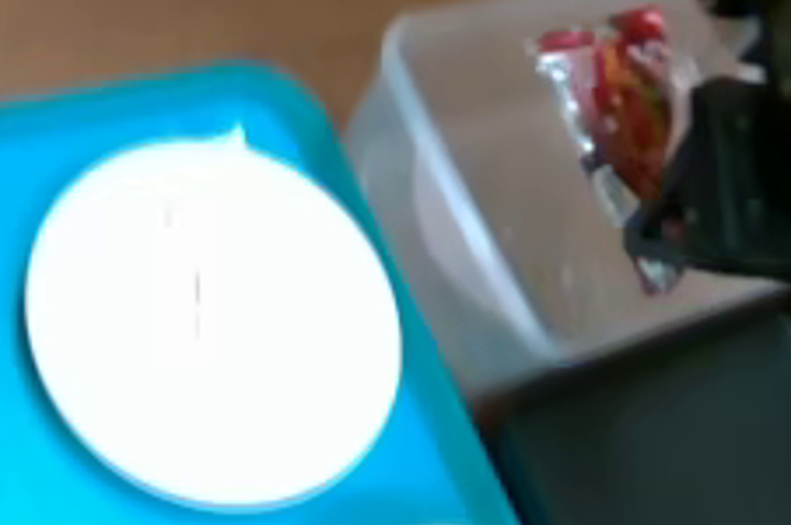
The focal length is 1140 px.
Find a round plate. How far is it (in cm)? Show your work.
Pixel: (211, 292)
Endpoints: (73, 185), (353, 465)
Span in pixels = sqrt((353 - 73)**2 + (465 - 185)**2) = 396 px
True span ~ 18.8 cm
Distance from the camera = focal length * true span / span in pixels = 1140 * 18.8 / 396 = 54.1 cm
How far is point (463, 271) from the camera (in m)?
0.536
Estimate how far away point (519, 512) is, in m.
0.577
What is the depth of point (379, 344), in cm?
57.0
